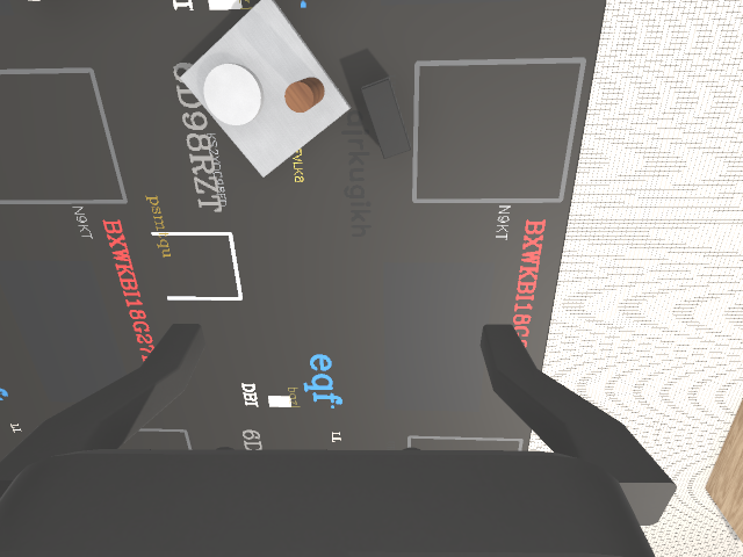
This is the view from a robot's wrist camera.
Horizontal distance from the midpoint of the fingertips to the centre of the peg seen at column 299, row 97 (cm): 7.3 centimeters
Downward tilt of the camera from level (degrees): 63 degrees
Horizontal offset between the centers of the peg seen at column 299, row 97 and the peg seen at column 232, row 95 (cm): 6.1 centimeters
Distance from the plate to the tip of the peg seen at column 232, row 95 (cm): 0.9 centimeters
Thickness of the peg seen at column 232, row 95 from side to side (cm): 4.4 centimeters
